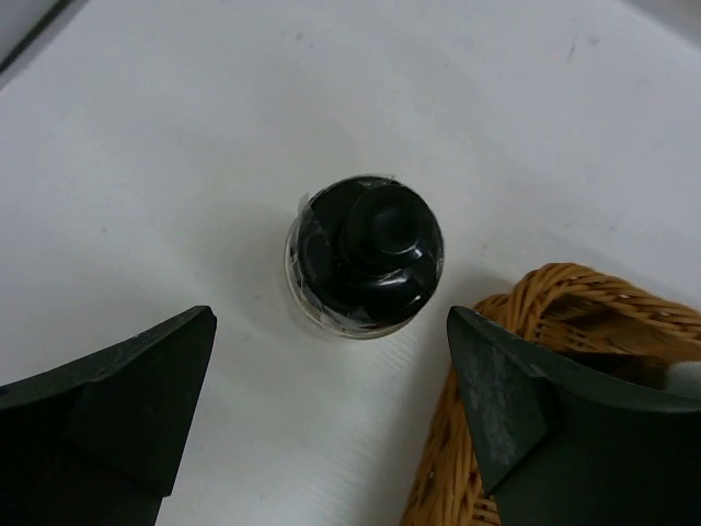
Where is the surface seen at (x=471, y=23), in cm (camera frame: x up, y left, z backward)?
(17.7, -9.3, -30.6)

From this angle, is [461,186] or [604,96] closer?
[461,186]

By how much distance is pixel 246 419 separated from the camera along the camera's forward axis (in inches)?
9.45

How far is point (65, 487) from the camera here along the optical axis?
0.073m

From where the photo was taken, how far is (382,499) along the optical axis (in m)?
0.240

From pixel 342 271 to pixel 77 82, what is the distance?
238 mm

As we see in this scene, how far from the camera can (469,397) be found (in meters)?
0.126

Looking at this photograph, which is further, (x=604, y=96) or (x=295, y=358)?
(x=604, y=96)

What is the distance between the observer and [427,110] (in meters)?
0.289

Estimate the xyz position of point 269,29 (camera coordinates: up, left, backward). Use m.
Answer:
(0.162, 0.049, -0.287)

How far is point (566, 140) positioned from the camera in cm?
29.7

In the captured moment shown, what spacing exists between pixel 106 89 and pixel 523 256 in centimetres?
28.7

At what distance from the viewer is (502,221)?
11.02 inches

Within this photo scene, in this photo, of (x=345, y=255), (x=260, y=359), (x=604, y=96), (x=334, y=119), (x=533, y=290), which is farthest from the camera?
(x=604, y=96)

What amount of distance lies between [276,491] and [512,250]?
0.669 ft

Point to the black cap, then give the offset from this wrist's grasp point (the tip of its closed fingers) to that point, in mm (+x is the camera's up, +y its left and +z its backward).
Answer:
[368,254], offset (21, -13, 18)

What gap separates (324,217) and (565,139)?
0.233 metres

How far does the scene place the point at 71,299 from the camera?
0.792 feet
